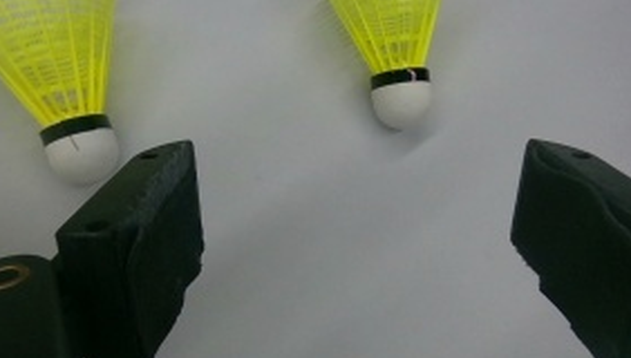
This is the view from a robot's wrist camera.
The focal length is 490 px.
(1) The surface at (139,294) is how far from the camera?
Solution: about 7.8 centimetres
(2) Measure the straight-line distance from the surface at (139,294) to the surface at (428,36).
Solution: about 17.3 centimetres
(3) Is the surface at (598,213) nearer the camera than the surface at (491,164), or is it the reverse?
Solution: the surface at (598,213)
